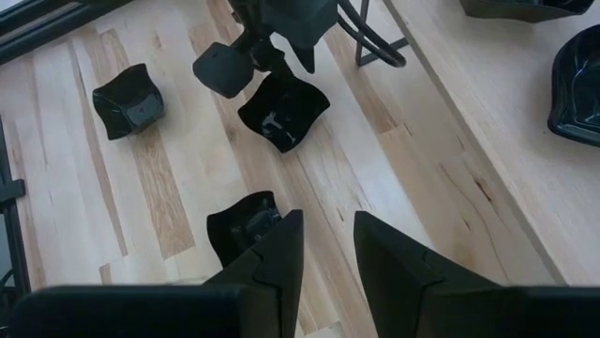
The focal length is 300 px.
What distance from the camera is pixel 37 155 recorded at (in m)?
0.440

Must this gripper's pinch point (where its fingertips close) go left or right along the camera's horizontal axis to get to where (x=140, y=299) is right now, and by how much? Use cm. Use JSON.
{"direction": "left", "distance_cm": 2.9}

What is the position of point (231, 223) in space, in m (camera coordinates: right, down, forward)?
(-0.084, 0.060, 0.357)

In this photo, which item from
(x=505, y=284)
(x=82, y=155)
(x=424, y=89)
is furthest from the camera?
(x=82, y=155)

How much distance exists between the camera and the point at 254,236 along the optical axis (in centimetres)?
36.4

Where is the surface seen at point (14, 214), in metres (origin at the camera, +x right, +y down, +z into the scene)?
(-0.406, 0.058, 0.423)

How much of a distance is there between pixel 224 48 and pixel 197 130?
16.2cm

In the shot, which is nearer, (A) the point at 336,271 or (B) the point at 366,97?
(A) the point at 336,271

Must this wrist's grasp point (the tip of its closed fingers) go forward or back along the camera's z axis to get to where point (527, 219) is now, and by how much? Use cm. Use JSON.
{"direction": "forward", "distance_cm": 9.3}

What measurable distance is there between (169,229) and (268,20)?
280 millimetres

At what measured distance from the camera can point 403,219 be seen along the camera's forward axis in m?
0.353

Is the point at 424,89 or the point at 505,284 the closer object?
the point at 505,284

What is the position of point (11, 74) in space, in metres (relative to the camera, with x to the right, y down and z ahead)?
(-0.465, -0.158, 0.480)

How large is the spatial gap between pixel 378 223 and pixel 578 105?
18.5 centimetres

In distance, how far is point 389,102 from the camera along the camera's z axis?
38.6 centimetres

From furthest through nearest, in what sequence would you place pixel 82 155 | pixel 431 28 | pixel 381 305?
pixel 82 155, pixel 431 28, pixel 381 305

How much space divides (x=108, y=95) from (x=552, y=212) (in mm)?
492

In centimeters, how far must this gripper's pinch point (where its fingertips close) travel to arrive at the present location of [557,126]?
17.5

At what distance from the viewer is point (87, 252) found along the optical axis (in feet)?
1.302

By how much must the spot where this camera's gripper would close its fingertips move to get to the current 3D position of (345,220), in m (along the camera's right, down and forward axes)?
(0.041, 0.037, 0.253)

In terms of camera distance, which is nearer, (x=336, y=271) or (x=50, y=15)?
(x=336, y=271)

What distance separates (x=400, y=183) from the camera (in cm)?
36.2

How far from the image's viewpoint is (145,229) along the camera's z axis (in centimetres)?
39.3

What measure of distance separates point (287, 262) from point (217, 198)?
0.339 metres

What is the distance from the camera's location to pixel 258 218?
359mm

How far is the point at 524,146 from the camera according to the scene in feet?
0.692

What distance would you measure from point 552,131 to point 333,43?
294 mm
